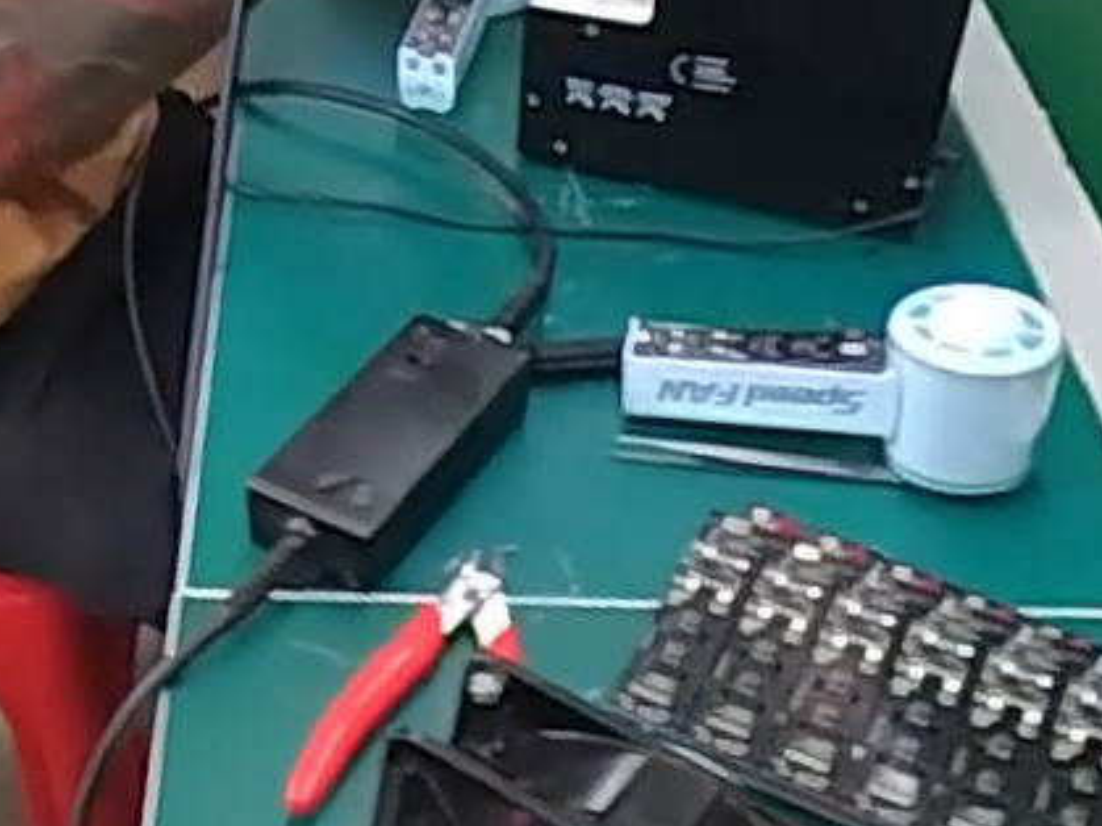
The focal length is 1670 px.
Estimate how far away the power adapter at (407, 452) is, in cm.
59.6
